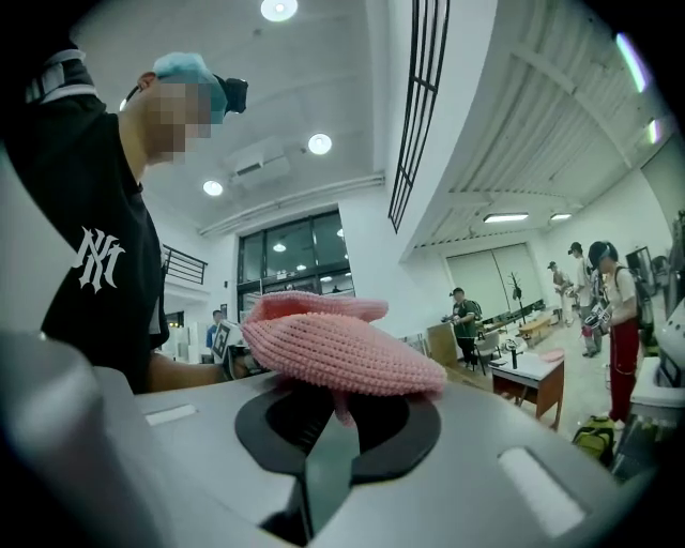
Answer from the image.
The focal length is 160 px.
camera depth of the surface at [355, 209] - 448 centimeters
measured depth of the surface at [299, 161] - 399 centimeters
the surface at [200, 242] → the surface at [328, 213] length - 460 centimeters
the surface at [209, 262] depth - 479 centimeters
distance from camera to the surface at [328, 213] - 492 centimeters
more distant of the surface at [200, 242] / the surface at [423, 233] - the surface at [200, 242]
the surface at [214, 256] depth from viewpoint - 482 centimeters
